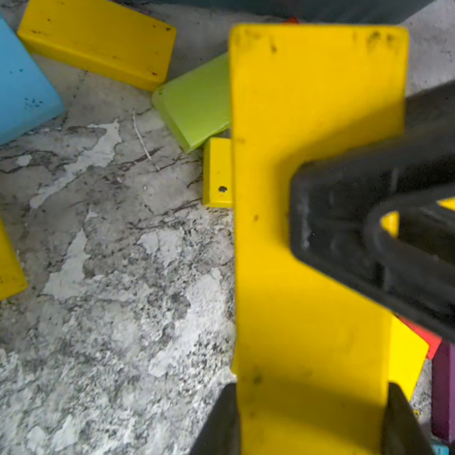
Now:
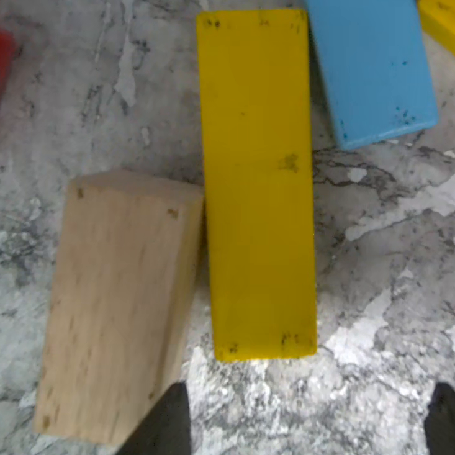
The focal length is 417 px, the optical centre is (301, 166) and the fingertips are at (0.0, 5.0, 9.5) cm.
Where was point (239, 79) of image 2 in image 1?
out of view
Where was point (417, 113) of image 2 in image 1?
[43, 98]
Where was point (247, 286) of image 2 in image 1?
out of view
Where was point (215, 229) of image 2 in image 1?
out of view
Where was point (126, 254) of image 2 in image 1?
out of view
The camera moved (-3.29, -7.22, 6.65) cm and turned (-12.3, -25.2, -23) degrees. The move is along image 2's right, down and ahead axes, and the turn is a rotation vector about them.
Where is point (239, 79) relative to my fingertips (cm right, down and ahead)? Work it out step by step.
Match in image 1: out of view, so can't triangulate
Depth ≈ 10.7 cm
Right of the camera = (x - centre x) * depth / focal length = (239 - 301) * 10.7 / 417 = -1.6 cm
Down from the camera = (y - centre y) * depth / focal length = (79 - 166) * 10.7 / 417 = -2.2 cm
From the fingertips = (right, down, depth) - fingertips = (-1.6, -2.2, 10.7) - (0.0, 5.0, 9.5) = (-1.6, -7.2, 1.2) cm
Would the fingertips close on that exact spot? no
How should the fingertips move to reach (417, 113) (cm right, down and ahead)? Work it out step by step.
Match in image 1: (43, 98)
Lens distortion: small
With the camera's turn undone = (43, 98) rotated by (12.3, 25.2, 23) degrees = (299, -38)
Shift in y = -38 - 113 = -151 px
Pixels from centre = -38 - 166 = -204 px
Depth = (focal length * move down - pixels from centre * move ahead) / shift = (417 * (-7.22) - (-204) * 6.65) / (-151) = (-3010.74 - (-1356.6)) / (-151) = -1654.14 / (-151) = 11.0 cm
Right of the camera = (x - centre x) * depth / focal length = (417 - 301) * 11.0 / 417 = 3.1 cm
Down from the camera = (y - centre y) * depth / focal length = (113 - 166) * 11.0 / 417 = -1.4 cm
From the fingertips = (right, down, depth) - fingertips = (3.1, -1.4, 11.0) - (0.0, 5.0, 9.5) = (3.1, -6.4, 1.5) cm
Would the fingertips close on that exact spot? no
